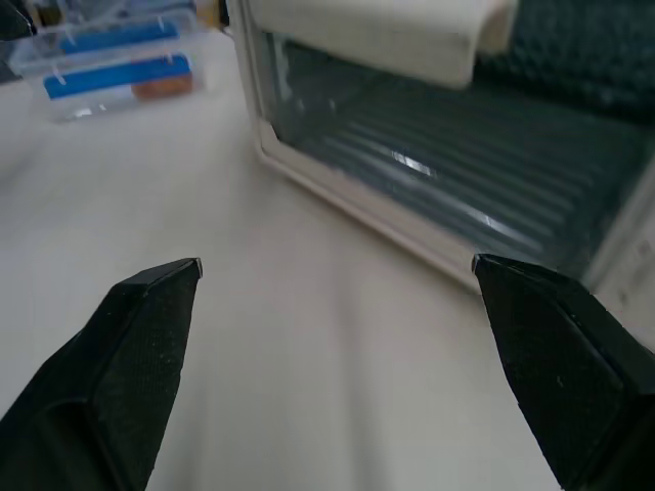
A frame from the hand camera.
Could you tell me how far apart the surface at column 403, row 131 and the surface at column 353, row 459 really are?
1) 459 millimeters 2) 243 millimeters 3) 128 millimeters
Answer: 2) 243 millimeters
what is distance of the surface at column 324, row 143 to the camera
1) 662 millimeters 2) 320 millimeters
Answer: 2) 320 millimeters
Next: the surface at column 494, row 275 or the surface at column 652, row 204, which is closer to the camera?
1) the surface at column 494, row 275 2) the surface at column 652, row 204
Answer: 1) the surface at column 494, row 275
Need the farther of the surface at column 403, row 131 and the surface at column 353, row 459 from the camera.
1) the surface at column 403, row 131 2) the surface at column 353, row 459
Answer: 1) the surface at column 403, row 131
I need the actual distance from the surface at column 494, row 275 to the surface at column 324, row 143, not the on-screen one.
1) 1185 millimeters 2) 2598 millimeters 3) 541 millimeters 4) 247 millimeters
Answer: 4) 247 millimeters
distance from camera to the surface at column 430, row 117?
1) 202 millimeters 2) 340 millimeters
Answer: 2) 340 millimeters
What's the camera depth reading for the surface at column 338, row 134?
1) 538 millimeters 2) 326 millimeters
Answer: 2) 326 millimeters
